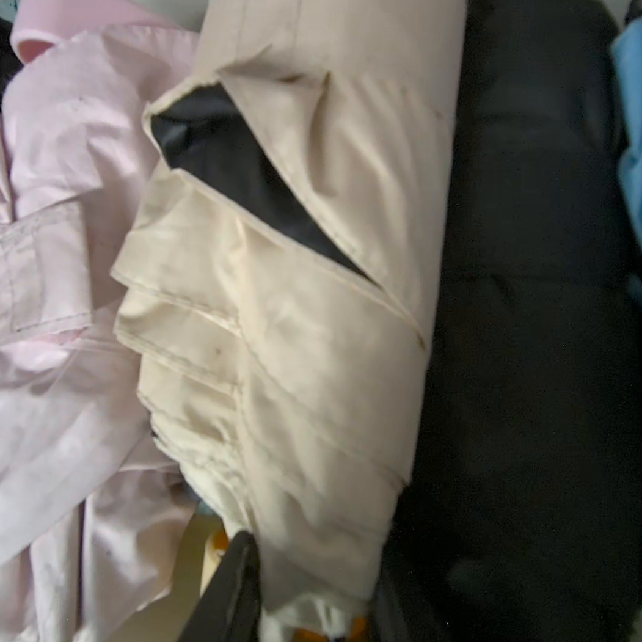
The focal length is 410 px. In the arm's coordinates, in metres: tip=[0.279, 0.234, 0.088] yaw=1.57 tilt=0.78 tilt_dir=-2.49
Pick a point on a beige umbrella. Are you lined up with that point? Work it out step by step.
Beige umbrella: pixel (291, 272)
Going straight down, the gripper lands at: (310, 551)
Offset right in the image ≈ 0.013 m, ignoring height (the point only appears left of the landing spot because of the viewpoint)
Offset up in the image ≈ 0.054 m
Image right, in the arm's axes = (cos(yaw), sin(yaw)) = (cos(1.57), sin(1.57)) = (0.001, 1.000)
Image up, in the arm's axes = (-sin(yaw), cos(yaw)) = (-1.000, 0.001)
Move = offset right · image right + offset up · image up = 0.013 · (0.001, 1.000) + 0.054 · (-1.000, 0.001) = (-0.054, 0.013) m
New position = tip + move = (0.279, 0.234) + (-0.054, 0.013) = (0.225, 0.247) m
Length of the move = √((-0.054)² + 0.013²) = 0.056 m
Lined up (within 0.02 m)? 0.056 ≥ 0.02, so no
